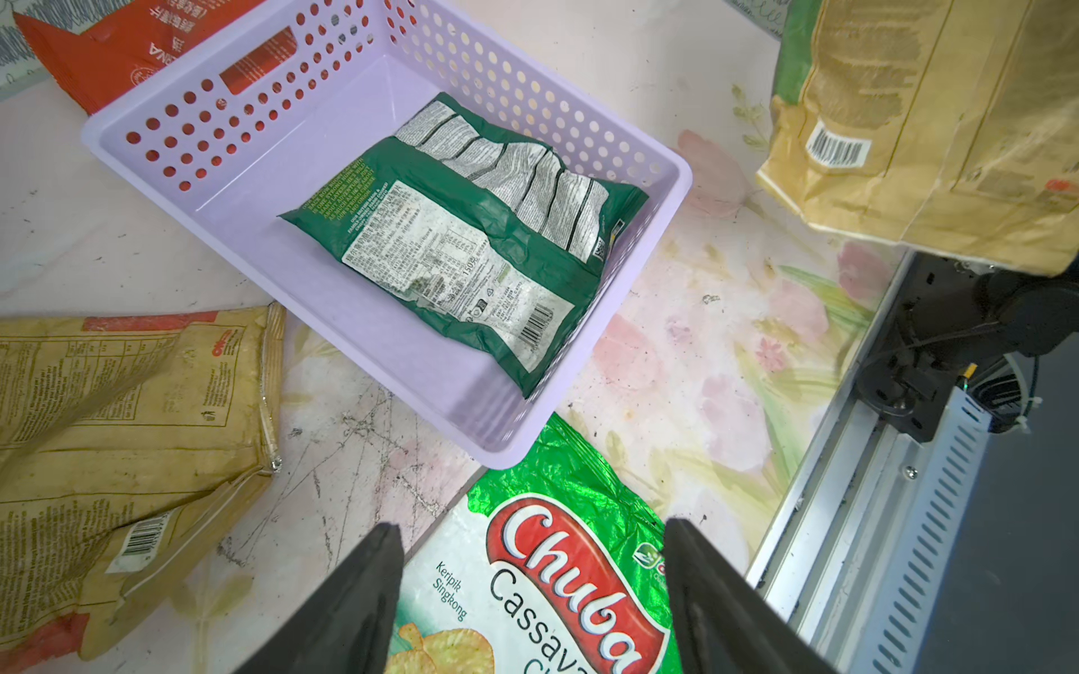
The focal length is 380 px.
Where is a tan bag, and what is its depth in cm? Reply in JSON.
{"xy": [140, 403], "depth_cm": 24.4}
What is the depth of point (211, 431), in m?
0.252
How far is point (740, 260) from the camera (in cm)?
37.0
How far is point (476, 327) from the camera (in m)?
0.300
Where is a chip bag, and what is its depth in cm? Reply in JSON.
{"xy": [458, 214], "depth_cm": 31.0}
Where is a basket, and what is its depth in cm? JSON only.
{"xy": [226, 155], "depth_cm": 31.5}
